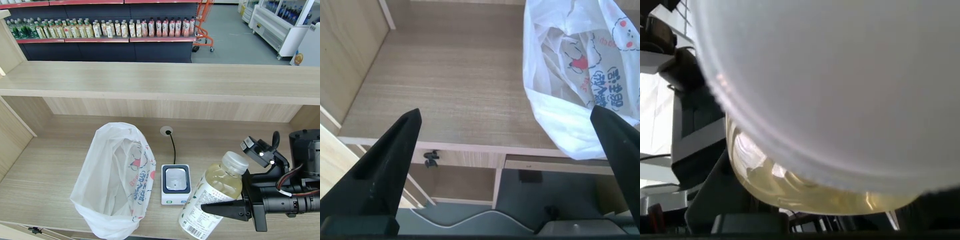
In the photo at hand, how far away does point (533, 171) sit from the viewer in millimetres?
1111

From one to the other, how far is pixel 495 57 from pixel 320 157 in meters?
0.48

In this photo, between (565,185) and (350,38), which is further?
(565,185)

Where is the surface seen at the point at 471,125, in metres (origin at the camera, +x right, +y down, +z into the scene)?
(-0.017, 0.010, 0.422)

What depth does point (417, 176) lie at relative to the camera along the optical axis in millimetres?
750

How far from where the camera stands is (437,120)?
42.7 cm

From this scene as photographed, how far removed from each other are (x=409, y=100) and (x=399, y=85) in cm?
5.2

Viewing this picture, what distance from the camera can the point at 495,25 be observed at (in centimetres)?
60.8

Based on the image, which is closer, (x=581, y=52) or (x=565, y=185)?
(x=581, y=52)

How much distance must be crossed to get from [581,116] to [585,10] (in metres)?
0.29

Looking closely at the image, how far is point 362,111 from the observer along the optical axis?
441mm

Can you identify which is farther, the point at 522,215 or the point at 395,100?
the point at 522,215

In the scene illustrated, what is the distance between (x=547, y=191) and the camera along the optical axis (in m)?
1.06

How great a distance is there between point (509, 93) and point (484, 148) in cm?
13.7

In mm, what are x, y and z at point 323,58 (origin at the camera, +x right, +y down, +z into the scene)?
(-266, -105, 376)

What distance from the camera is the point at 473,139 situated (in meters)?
0.40

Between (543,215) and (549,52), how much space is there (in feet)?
2.56

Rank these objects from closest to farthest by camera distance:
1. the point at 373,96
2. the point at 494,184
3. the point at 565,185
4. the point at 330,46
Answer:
1. the point at 330,46
2. the point at 373,96
3. the point at 494,184
4. the point at 565,185

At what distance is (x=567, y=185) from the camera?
1.07 meters

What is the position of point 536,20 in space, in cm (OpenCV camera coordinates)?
(13.2, -23.0, 50.1)

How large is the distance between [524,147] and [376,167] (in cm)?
33.0

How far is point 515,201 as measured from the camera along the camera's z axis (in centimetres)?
103.0

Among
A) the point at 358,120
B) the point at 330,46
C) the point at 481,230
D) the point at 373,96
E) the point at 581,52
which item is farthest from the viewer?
the point at 481,230
